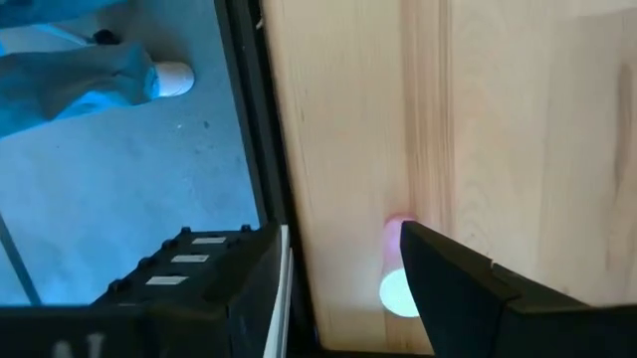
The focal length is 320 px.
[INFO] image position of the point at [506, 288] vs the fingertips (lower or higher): lower
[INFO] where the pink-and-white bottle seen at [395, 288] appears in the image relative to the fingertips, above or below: below
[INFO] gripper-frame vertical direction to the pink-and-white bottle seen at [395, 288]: down
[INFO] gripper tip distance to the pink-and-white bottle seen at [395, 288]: 2.2 inches
